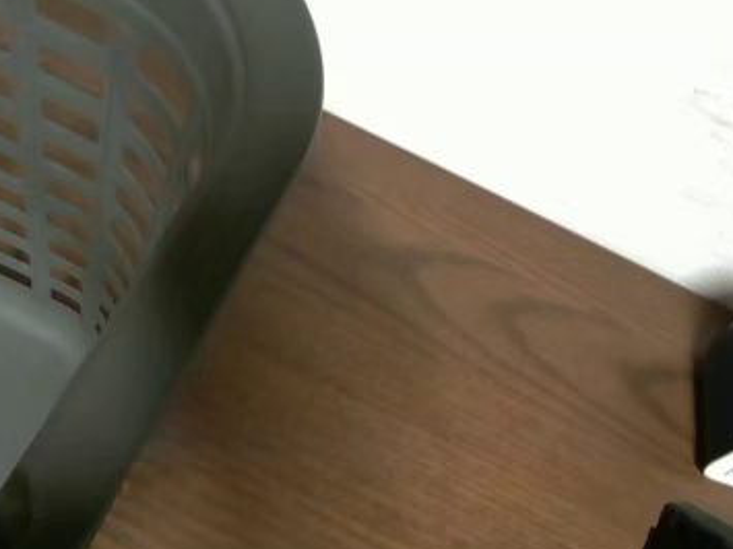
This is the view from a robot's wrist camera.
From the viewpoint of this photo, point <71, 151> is 24.9cm away.
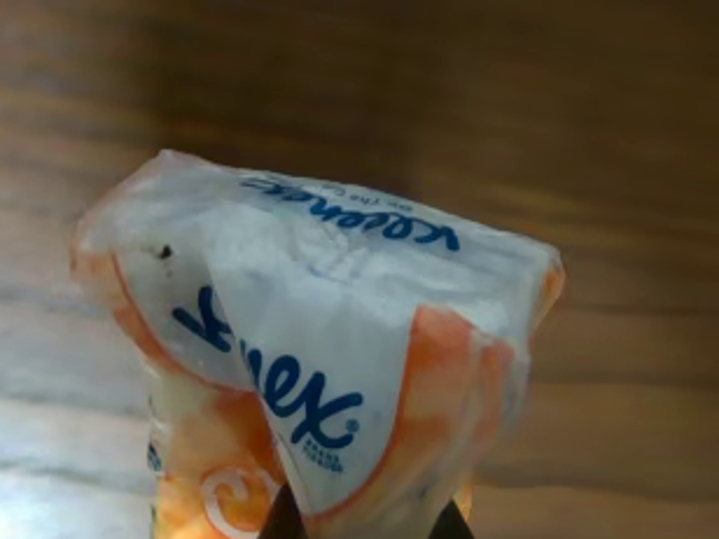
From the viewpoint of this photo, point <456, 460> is 7.8cm away.
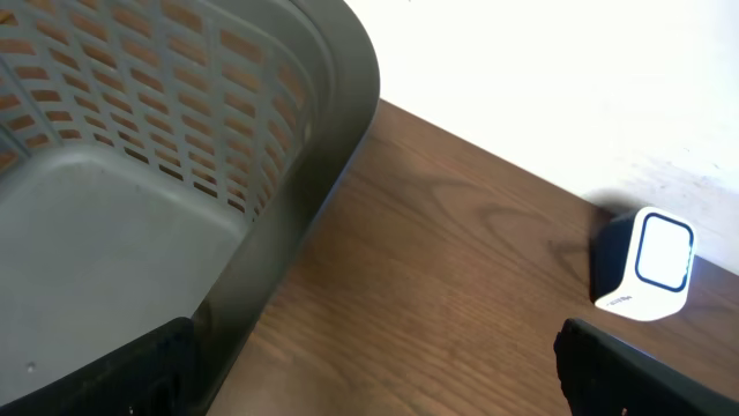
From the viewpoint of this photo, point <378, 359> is 38.1cm away.
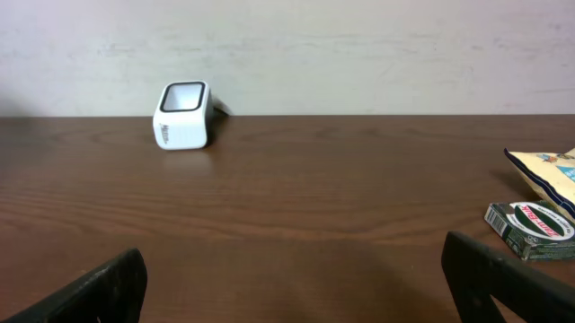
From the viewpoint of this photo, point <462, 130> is 52.9cm away.
